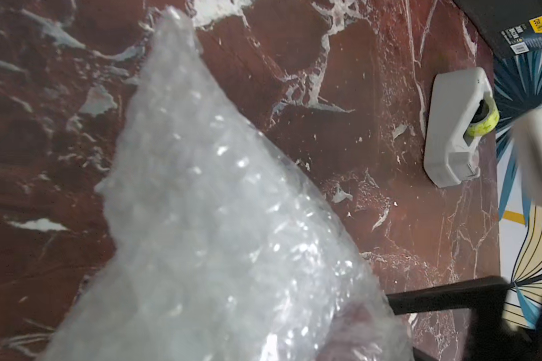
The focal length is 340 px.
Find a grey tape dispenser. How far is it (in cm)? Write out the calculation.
Pixel: (454, 128)
Edges: (454, 185), (469, 68)
Size in the image = sqrt((469 - 454)^2 + (185 - 68)^2) = 118 px
Actual size: about 12.0 cm
Distance from the camera = focal length * actual size / size in the image = 340 * 12.0 / 118 = 34.6 cm
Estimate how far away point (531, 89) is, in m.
0.597
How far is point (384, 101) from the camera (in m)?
0.305
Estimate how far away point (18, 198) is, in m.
0.117
